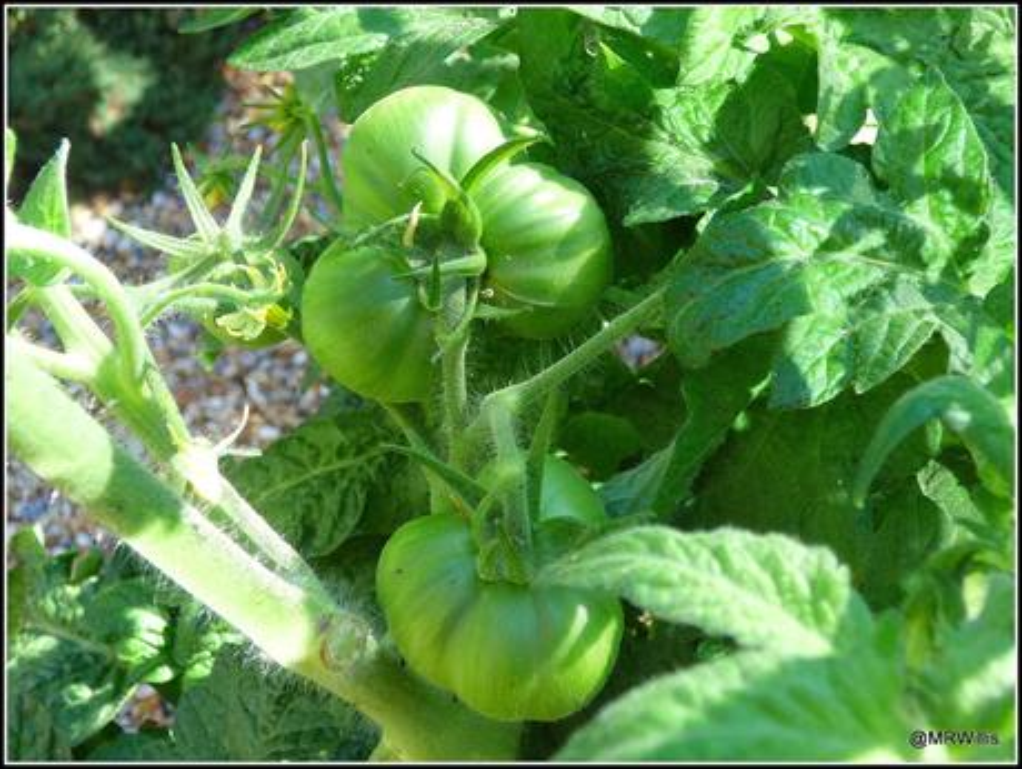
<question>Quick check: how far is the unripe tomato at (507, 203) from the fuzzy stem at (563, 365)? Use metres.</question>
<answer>0.046 m</answer>
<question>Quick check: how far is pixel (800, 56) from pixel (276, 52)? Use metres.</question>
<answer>0.148 m</answer>
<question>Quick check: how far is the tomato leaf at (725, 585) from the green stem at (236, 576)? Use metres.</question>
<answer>0.140 m</answer>
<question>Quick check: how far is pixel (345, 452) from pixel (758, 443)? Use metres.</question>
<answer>0.143 m</answer>
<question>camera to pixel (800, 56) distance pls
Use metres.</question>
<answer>0.657 m</answer>
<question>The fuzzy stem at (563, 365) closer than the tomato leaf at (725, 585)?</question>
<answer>No</answer>
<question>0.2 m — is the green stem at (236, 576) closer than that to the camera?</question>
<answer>No</answer>
